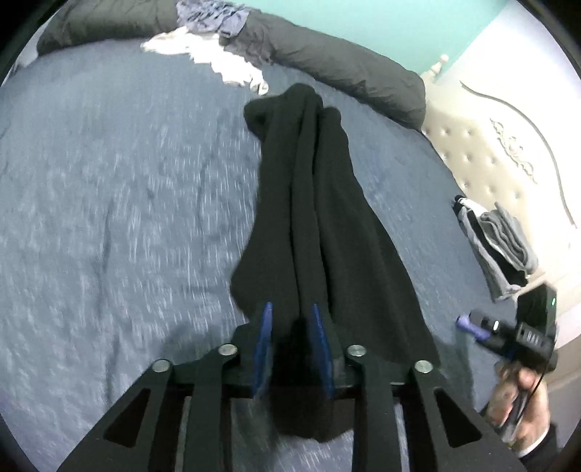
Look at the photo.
| estimated depth of the point at [250, 150] | 0.30 m. |
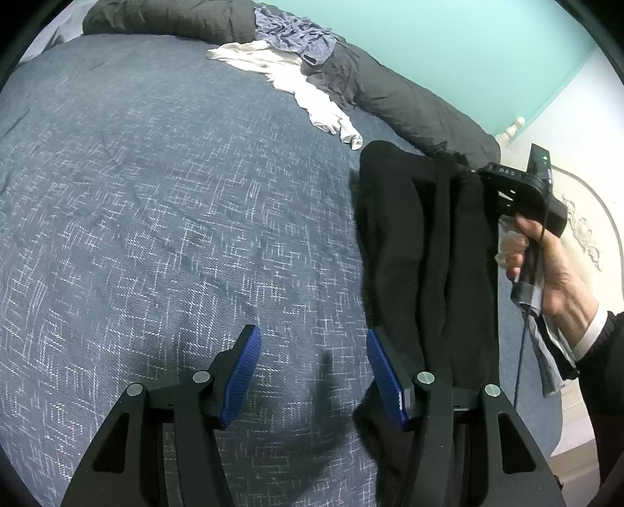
| estimated depth of the point at [380, 213] | 0.24 m. |
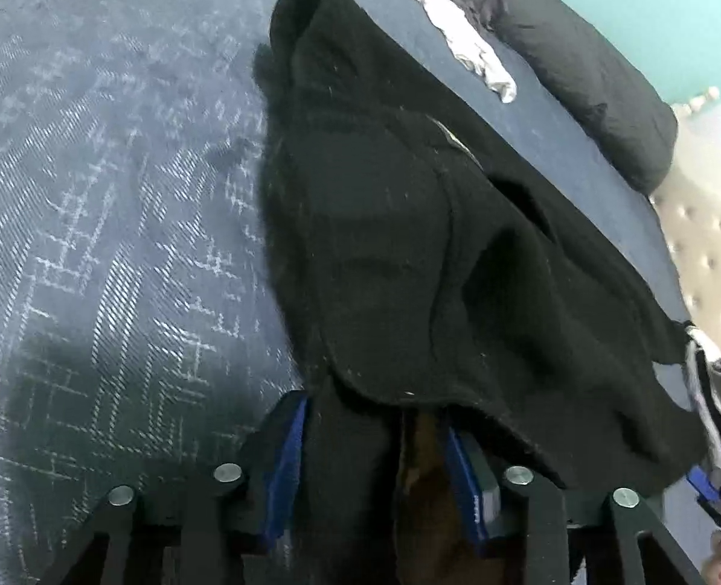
| estimated depth of the point at [273, 181] | 0.14 m. |
